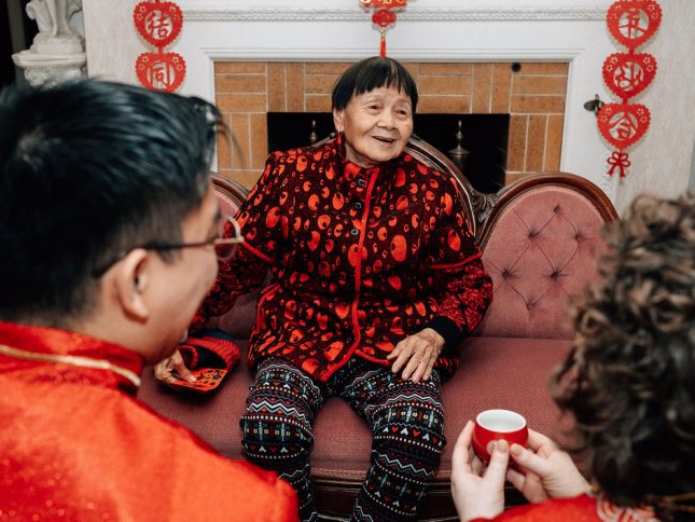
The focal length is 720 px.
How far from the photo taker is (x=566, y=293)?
2128 mm

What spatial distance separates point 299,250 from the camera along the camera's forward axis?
1838 millimetres

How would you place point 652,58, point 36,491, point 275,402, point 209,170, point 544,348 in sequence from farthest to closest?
point 652,58 > point 544,348 > point 275,402 > point 209,170 > point 36,491

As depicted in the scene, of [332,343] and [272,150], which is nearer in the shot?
[332,343]

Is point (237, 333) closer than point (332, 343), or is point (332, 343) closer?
point (332, 343)

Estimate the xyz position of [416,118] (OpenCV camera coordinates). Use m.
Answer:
(0.37, -0.77, 3.90)

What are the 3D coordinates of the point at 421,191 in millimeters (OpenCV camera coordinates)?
(193, -181, 1871)

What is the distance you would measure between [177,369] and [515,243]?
106 centimetres

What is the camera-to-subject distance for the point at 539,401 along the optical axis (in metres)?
1.79

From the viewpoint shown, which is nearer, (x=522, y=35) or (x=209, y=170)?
(x=209, y=170)

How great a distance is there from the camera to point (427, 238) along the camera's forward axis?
6.02 feet

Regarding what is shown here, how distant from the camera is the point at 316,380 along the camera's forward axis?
1750 millimetres

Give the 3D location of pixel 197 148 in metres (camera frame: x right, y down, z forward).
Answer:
(-0.18, -0.13, 0.87)

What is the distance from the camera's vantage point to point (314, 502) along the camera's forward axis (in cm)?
165

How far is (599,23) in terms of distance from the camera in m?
3.42

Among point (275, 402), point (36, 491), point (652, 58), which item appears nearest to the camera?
point (36, 491)

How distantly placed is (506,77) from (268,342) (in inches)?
90.6

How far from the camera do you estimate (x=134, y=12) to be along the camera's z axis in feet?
11.4

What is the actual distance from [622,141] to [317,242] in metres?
2.29

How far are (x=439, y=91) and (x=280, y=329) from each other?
84.0 inches

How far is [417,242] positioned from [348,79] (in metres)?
0.48

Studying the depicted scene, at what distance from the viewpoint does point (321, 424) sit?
1690 mm

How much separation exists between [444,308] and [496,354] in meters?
0.28
